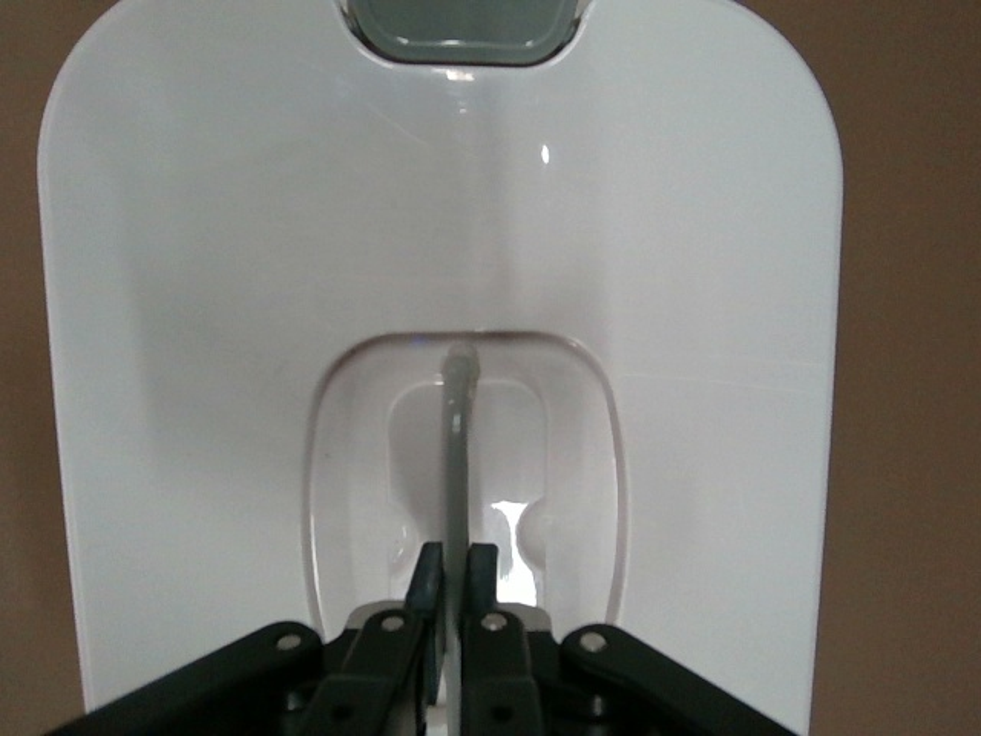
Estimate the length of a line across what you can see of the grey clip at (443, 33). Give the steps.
Real span ≈ 6.1 cm
Edge pixels: (354, 33), (574, 33)
Span in pixels = 574 - 354 = 220 px
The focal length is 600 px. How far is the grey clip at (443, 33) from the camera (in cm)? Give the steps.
Depth = focal length * real span / span in pixels = 600 * 6.1 / 220 = 16.6 cm
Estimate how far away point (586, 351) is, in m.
0.187
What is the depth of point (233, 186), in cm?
16.7
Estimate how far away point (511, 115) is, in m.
0.172
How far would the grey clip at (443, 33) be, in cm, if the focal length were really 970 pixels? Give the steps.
Depth = focal length * real span / span in pixels = 970 * 6.1 / 220 = 26.9 cm
